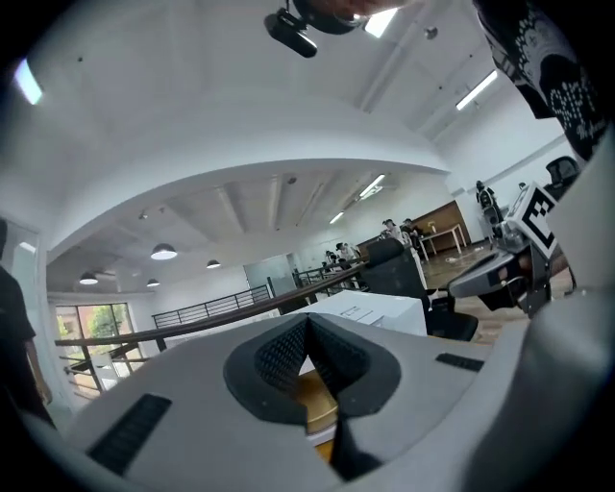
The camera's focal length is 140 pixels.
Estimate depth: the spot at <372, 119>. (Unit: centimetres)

about 191.7 centimetres

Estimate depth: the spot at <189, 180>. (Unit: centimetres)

about 102.8 centimetres

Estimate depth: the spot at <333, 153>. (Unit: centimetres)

about 157.8 centimetres

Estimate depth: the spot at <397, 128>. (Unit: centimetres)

about 209.9 centimetres

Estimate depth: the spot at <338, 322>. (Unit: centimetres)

about 9.4 centimetres

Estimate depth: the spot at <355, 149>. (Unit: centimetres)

about 170.1 centimetres

